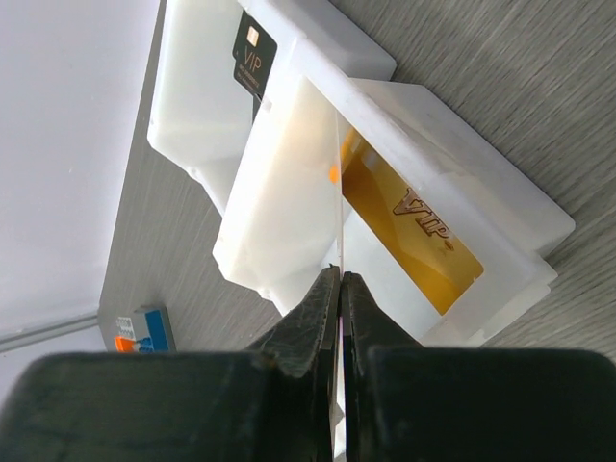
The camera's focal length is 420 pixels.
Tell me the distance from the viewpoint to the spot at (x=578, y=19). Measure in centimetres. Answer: 14.9 cm
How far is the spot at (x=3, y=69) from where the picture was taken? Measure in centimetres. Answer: 45.3 cm
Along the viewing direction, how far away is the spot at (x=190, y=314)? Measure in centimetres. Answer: 52.9 cm
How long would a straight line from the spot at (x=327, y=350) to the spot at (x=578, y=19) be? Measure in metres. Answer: 0.160 m
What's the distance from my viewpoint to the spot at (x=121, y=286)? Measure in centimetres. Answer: 77.1 cm
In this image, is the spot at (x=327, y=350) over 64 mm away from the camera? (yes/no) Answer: yes
